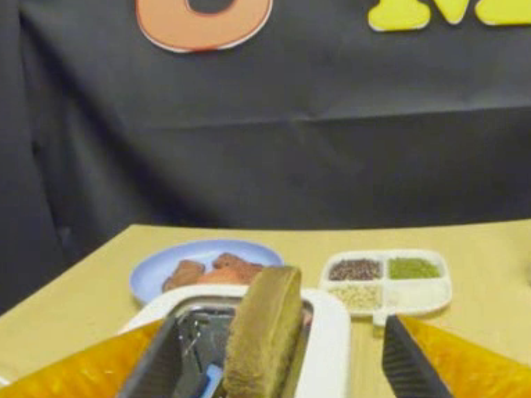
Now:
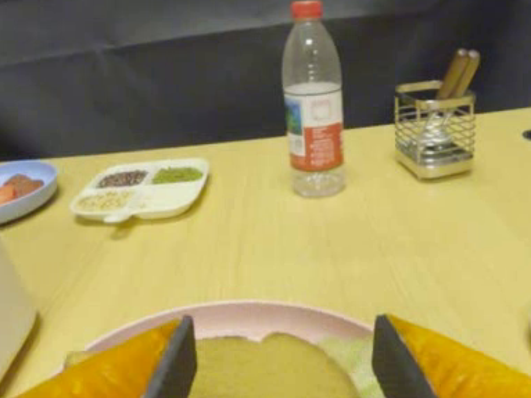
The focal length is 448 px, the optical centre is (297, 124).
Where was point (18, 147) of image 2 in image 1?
[200, 214]
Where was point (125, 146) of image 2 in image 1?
[324, 223]
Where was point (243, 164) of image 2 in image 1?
[468, 255]
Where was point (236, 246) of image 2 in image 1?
[508, 348]
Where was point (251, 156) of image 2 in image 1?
[469, 245]
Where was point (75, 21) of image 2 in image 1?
[274, 88]
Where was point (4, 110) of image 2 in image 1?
[187, 173]
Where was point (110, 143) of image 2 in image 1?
[305, 218]
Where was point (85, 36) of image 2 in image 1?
[285, 105]
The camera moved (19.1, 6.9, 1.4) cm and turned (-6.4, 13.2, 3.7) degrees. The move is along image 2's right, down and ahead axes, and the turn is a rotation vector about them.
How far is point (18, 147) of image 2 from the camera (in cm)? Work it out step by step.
Match in image 1: (200, 214)
Lens distortion: too large to triangulate
Depth ≈ 78.6 cm
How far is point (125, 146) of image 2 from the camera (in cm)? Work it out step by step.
Match in image 1: (324, 223)
Lens distortion: too large to triangulate
Depth ≈ 82.7 cm
